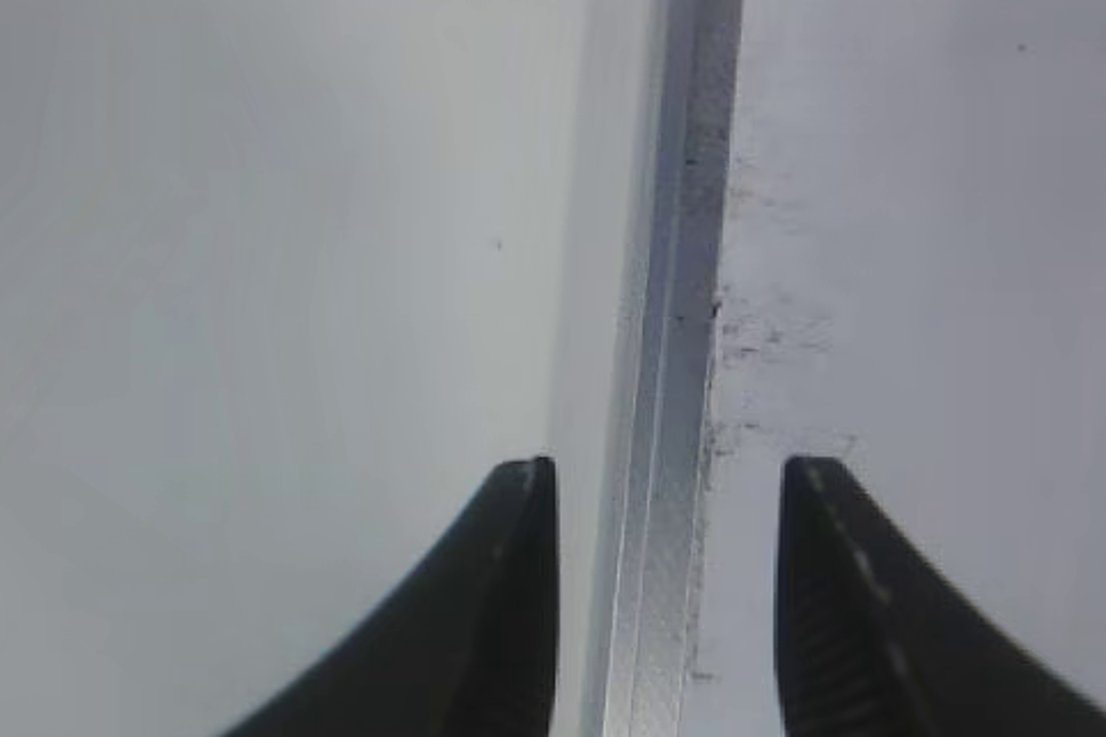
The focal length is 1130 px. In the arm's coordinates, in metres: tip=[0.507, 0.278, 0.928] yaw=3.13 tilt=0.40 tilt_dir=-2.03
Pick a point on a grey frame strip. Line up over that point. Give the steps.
Grey frame strip: pixel (632, 728)
Going straight down, the gripper lands at: (562, 402)
Gap right in the image ~ 0.015 m
Gap up in the image ~ -0.068 m
Image right, in the arm's axes = (cos(yaw), sin(yaw)) = (cos(3.13), sin(3.13)) = (-1.000, 0.012)
Image up, in the arm's axes = (-sin(yaw), cos(yaw)) = (-0.012, -1.000)
Move = gap right * image right + gap up * image up = 0.015 * (-1.000, 0.012) + (-0.068) * (-0.012, -1.000) = (-0.014, 0.068) m
Target = tip + move = (0.507, 0.278) + (-0.014, 0.068) = (0.493, 0.346) m
Distance to move = sqrt((-0.014)**2 + 0.068**2) = 0.069 m
Lined up before the move (within 0.02 m)? 0.069 >= 0.02, so no
